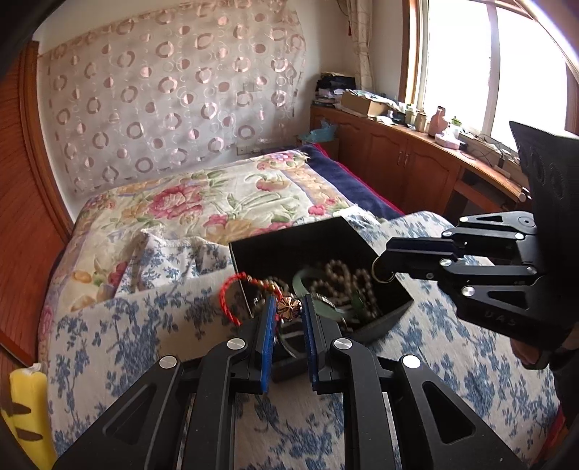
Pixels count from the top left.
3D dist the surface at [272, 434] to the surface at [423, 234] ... 34 centimeters
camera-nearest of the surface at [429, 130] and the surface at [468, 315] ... The surface at [468, 315]
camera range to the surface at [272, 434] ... 13 centimeters
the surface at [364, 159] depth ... 155 centimeters
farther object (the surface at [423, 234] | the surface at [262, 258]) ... The surface at [423, 234]
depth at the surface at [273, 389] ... 16 centimeters
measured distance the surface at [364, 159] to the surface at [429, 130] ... 57 centimeters
